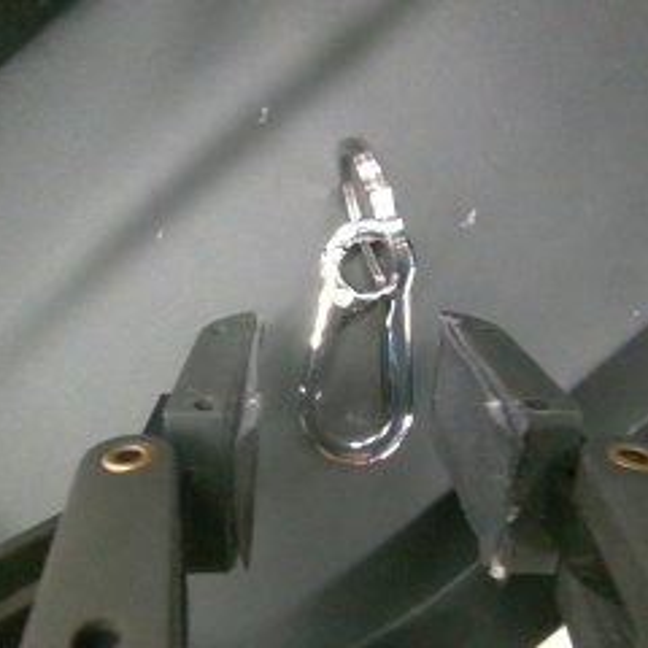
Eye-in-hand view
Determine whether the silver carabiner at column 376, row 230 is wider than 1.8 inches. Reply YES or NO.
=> NO.
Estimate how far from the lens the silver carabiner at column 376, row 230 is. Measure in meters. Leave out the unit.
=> 0.122
